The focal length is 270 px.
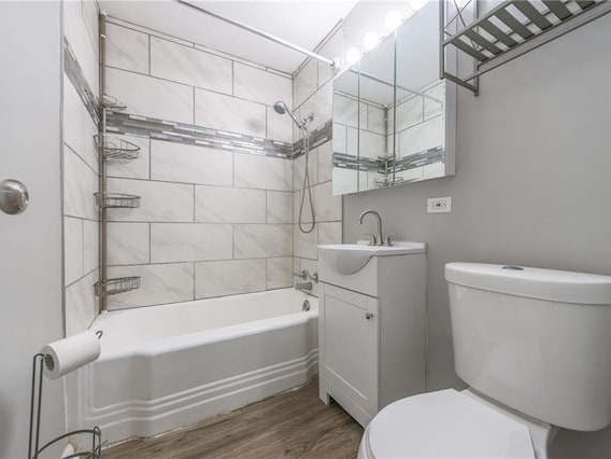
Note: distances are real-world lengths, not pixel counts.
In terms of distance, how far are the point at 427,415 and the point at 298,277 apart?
1740 mm

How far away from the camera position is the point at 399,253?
1.26 m

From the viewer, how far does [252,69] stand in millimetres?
2354

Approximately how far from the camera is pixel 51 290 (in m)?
0.92

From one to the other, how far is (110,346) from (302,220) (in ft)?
5.19

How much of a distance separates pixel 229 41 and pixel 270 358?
229cm

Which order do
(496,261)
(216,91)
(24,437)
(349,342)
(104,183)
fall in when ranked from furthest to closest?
(216,91), (104,183), (349,342), (496,261), (24,437)

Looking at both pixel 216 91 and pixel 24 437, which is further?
pixel 216 91

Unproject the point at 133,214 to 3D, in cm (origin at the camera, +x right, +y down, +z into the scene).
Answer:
(-121, -10, 190)

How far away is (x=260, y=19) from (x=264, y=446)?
2551mm

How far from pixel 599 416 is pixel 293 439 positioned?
109 cm

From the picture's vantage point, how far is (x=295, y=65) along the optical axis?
2.41m

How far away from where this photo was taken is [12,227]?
68 cm

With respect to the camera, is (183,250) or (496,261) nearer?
(496,261)

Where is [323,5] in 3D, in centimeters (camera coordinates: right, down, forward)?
(12, -148, 180)

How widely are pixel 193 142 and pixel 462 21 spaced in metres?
1.81

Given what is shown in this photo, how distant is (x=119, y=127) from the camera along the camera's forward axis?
73.6 inches

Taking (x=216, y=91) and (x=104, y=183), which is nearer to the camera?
(x=104, y=183)

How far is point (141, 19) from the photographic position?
1865mm

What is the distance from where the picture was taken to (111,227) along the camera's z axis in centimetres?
183

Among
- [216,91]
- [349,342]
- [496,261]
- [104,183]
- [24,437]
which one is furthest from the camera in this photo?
[216,91]

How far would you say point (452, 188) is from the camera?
1251 mm

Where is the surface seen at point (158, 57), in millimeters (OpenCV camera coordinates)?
(-1080, -1261, 1980)
